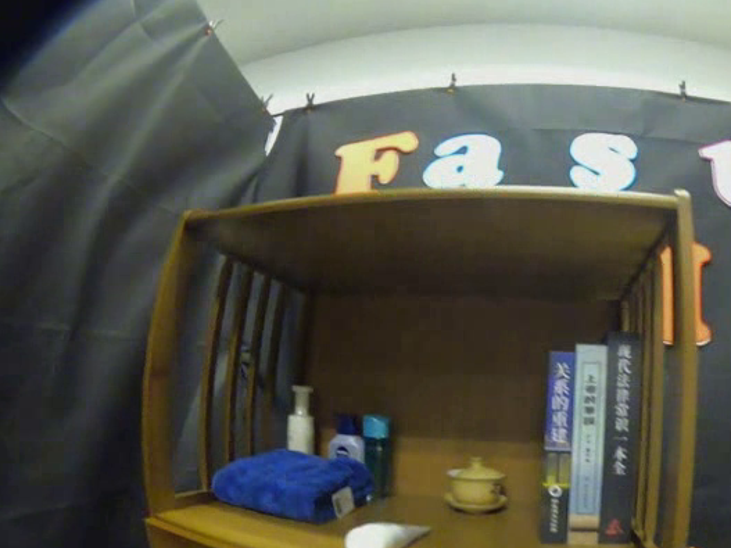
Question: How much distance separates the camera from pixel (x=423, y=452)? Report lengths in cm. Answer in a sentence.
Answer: The depth of pixel (x=423, y=452) is 71.0 cm.

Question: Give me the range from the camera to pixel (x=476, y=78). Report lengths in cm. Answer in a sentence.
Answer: From the viewpoint of this photo, pixel (x=476, y=78) is 150.3 cm away.

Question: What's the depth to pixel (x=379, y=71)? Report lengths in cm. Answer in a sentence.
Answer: The image puts pixel (x=379, y=71) at a depth of 172.9 cm.

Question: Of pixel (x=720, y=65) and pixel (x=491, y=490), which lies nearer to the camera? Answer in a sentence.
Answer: Comparing pixel (x=720, y=65) with pixel (x=491, y=490), the nearer to the camera is pixel (x=491, y=490).

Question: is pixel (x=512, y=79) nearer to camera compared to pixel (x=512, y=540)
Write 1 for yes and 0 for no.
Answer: 0

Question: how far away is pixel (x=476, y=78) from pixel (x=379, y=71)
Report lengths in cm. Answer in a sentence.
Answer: The real-world distance between pixel (x=379, y=71) and pixel (x=476, y=78) is approximately 43.6 cm.

